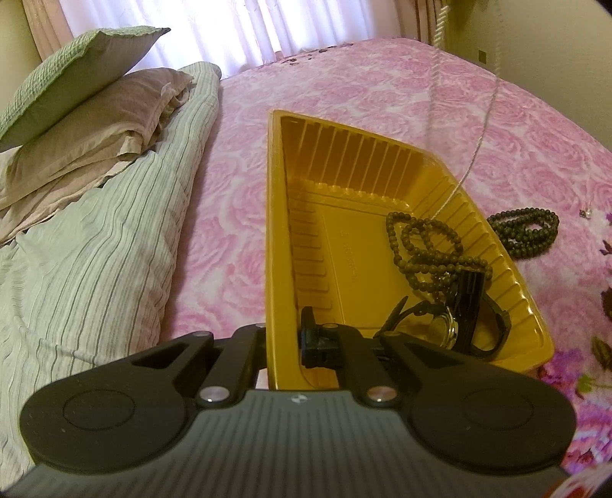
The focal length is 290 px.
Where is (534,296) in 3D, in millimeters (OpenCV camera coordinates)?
(223, 51, 198)

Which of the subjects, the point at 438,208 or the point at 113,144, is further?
the point at 113,144

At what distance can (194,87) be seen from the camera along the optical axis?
70.9cm

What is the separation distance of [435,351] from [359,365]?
2.4 cm

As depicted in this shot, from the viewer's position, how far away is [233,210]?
394 millimetres

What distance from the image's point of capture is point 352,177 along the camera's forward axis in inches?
11.71

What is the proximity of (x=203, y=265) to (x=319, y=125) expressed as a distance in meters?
0.209

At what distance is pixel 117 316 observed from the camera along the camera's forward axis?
0.688 ft

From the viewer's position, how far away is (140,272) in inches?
10.15

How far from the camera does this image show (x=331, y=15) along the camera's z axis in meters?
1.308

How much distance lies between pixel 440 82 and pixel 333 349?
0.735 meters

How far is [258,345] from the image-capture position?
94 millimetres

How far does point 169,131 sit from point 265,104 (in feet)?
1.014

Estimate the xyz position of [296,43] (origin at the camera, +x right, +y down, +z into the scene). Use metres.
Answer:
(-0.015, -1.201, 1.422)

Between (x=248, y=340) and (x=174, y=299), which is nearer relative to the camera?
(x=248, y=340)

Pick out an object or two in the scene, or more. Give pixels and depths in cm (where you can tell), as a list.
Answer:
- striped green duvet (96, 249): 25.1 cm
- black wristwatch (459, 322): 17.0 cm
- brown bead necklace (425, 245)
- thin silver chain (478, 142)
- pink rose bedspread (383, 84): 62.9 cm
- dark bead bracelet (528, 230)

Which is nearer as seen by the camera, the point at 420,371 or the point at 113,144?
the point at 420,371

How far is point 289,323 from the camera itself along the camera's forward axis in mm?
110
